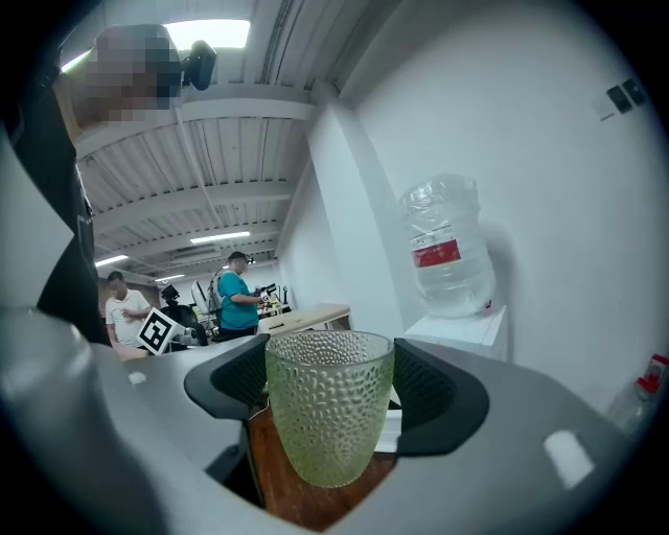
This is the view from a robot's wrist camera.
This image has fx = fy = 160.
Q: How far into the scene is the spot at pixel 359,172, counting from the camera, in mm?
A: 885
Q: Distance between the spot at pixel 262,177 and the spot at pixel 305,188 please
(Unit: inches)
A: 35.1
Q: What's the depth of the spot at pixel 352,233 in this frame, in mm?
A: 1064
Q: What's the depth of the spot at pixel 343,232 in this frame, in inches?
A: 45.9
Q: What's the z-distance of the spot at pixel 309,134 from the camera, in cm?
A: 137.4
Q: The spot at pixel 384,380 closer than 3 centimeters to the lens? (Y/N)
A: N
